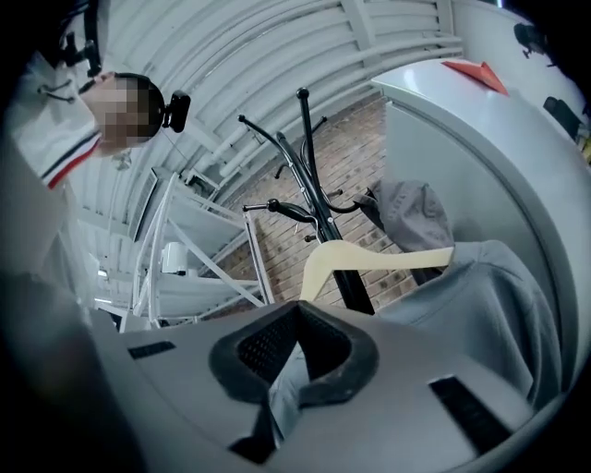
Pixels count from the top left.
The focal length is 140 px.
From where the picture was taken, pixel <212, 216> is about 81.6 centimetres away.
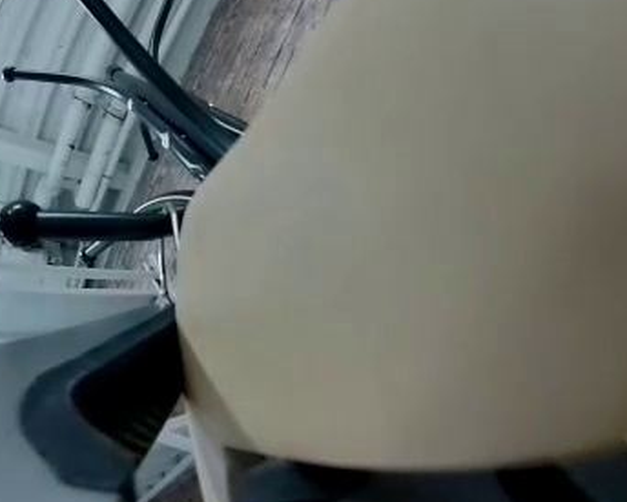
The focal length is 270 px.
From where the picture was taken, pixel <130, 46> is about 11.7 centimetres away.
